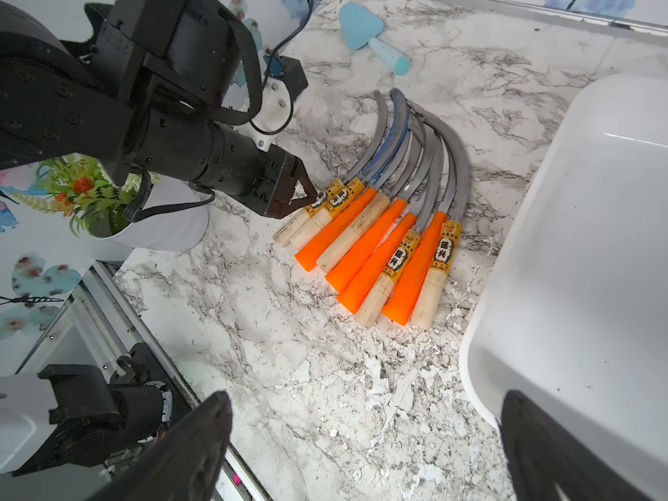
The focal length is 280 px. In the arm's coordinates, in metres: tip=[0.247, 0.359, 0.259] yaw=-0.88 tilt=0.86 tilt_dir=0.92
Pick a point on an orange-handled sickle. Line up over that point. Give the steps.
Orange-handled sickle: pixel (358, 289)
Spot straight below the gripper: (415, 377)
Offset right in the image ≈ -0.064 m
Offset up in the image ≈ 0.096 m
Image right, in the arm's axes = (cos(yaw), sin(yaw)) = (cos(-0.88), sin(-0.88)) = (0.637, -0.771)
Image up, in the arm's axes = (-sin(yaw), cos(yaw)) = (0.771, 0.637)
Move = offset right × image right + offset up × image up = -0.064 × (0.637, -0.771) + 0.096 × (0.771, 0.637) = (0.033, 0.110) m
Target = tip + move = (0.247, 0.359) + (0.033, 0.110) = (0.280, 0.469) m
Distance to move = √(0.033² + 0.110²) = 0.115 m
Already lined up (within 0.02 m)? 0.115 ≥ 0.02, so no
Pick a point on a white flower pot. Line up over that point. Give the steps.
White flower pot: pixel (165, 232)
Spot straight below the gripper: (415, 377)
Offset right in the image ≈ -0.341 m
Offset up in the image ≈ 0.178 m
Image right, in the arm's axes = (cos(yaw), sin(yaw)) = (cos(-0.88), sin(-0.88)) = (0.637, -0.771)
Image up, in the arm's axes = (-sin(yaw), cos(yaw)) = (0.771, 0.637)
Move = offset right × image right + offset up × image up = -0.341 × (0.637, -0.771) + 0.178 × (0.771, 0.637) = (-0.080, 0.376) m
Target = tip + move = (0.247, 0.359) + (-0.080, 0.376) = (0.167, 0.735) m
Distance to move = √((-0.080)² + 0.376²) = 0.384 m
Already lined up (within 0.02 m)? 0.384 ≥ 0.02, so no
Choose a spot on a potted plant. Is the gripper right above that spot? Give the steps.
Potted plant: pixel (85, 195)
Spot straight below the gripper: (415, 377)
Offset right in the image ≈ -0.341 m
Offset up in the image ≈ 0.176 m
Image right, in the arm's axes = (cos(yaw), sin(yaw)) = (cos(-0.88), sin(-0.88)) = (0.637, -0.771)
Image up, in the arm's axes = (-sin(yaw), cos(yaw)) = (0.771, 0.637)
Move = offset right × image right + offset up × image up = -0.341 × (0.637, -0.771) + 0.176 × (0.771, 0.637) = (-0.082, 0.375) m
Target = tip + move = (0.247, 0.359) + (-0.082, 0.375) = (0.165, 0.734) m
Distance to move = √((-0.082)² + 0.375²) = 0.384 m
Lined up (within 0.02 m)? 0.384 ≥ 0.02, so no
